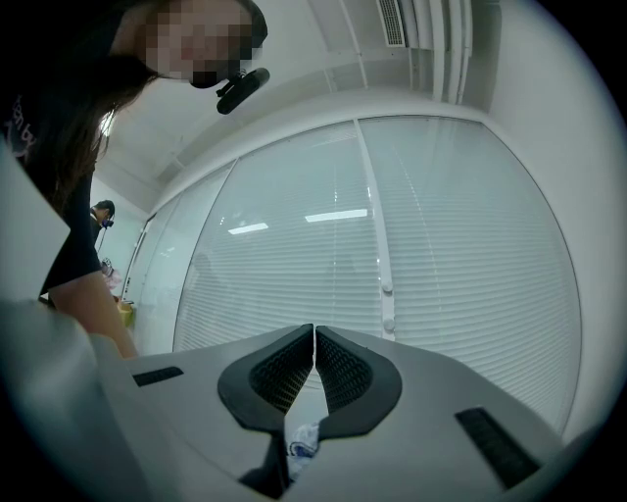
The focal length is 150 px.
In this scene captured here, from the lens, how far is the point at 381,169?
1.976 feet

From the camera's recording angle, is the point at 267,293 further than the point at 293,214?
No

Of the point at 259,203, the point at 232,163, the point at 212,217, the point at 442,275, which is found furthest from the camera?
the point at 232,163

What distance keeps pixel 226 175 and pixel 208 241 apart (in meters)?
0.659

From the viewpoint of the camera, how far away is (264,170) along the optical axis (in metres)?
0.901

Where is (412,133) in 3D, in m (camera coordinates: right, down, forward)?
(0.590, -0.697, 0.644)

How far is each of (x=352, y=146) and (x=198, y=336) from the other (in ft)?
4.230

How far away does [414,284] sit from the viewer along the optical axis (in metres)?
0.389

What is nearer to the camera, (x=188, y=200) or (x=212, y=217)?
(x=212, y=217)

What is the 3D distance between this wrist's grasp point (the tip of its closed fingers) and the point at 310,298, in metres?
0.385

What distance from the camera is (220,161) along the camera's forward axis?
1.282 meters

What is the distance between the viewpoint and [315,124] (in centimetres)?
96.9

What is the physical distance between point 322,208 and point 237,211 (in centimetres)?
52.6

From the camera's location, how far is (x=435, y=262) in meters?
0.390

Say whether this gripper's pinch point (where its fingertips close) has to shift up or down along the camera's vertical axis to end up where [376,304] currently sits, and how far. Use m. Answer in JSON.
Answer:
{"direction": "down", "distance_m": 0.106}

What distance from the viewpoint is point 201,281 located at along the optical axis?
678 mm

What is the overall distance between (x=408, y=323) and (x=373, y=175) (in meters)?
0.584

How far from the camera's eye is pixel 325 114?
101.9 cm

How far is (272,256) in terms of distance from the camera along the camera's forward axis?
0.593 metres

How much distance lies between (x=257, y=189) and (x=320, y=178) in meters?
0.401

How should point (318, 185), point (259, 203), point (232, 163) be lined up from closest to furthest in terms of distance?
point (318, 185) → point (259, 203) → point (232, 163)

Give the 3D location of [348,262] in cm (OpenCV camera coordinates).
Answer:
(11.6, 3.8, 48.7)

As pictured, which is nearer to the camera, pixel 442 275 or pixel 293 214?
pixel 442 275

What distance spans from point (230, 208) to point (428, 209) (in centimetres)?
103.0

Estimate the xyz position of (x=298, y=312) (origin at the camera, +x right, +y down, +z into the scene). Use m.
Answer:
(-0.051, 0.204, 0.469)

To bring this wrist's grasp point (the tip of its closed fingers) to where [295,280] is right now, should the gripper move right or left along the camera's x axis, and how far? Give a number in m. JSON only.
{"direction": "left", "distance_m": 0.058}

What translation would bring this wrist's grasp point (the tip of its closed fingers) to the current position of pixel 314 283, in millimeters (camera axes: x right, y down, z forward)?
(11, 58, 386)
